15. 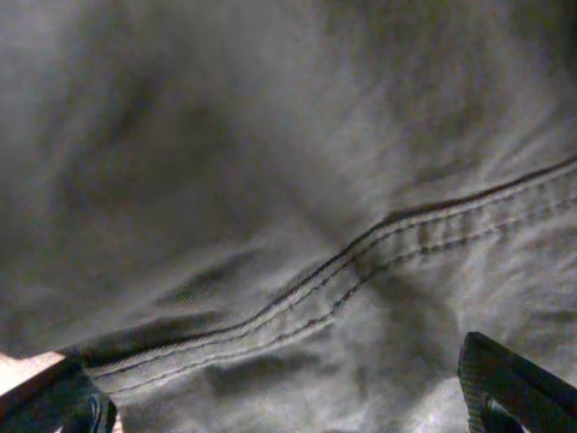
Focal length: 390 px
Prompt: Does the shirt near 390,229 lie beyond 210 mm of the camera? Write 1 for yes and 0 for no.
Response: 0

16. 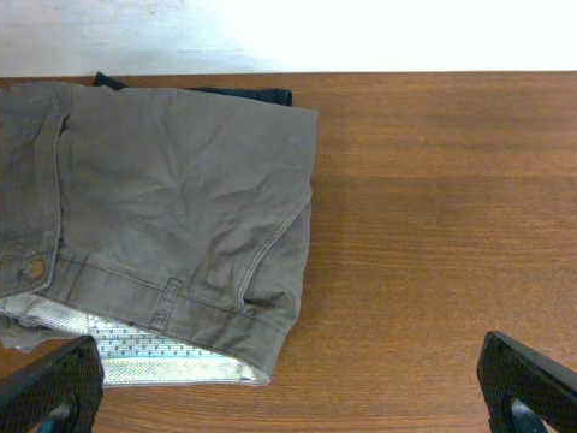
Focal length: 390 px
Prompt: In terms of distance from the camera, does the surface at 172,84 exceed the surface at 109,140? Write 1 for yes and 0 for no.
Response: 1

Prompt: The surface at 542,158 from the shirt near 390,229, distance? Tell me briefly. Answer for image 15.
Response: 61 mm or so.

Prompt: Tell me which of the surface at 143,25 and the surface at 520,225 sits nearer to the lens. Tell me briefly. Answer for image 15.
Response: the surface at 143,25

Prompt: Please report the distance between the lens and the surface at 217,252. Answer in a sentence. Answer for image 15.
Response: It's about 101 mm away.

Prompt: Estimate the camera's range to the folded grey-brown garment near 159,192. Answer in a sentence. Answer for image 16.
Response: The camera is 353 mm from the folded grey-brown garment near 159,192.

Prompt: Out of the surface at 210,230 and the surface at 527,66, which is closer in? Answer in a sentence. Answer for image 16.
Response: The surface at 210,230 is nearer the lens.

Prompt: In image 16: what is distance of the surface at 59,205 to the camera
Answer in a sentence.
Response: It's 346 mm away.

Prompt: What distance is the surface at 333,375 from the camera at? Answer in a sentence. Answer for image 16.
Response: It's roughly 366 mm from the lens.

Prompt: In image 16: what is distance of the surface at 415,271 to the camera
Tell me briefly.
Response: About 399 mm from the camera.

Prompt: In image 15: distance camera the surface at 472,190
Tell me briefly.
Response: Depth: 123 mm.

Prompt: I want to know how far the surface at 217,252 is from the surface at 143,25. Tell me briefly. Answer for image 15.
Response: 54 mm or so.

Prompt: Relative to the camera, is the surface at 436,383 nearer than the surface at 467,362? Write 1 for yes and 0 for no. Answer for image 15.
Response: 0

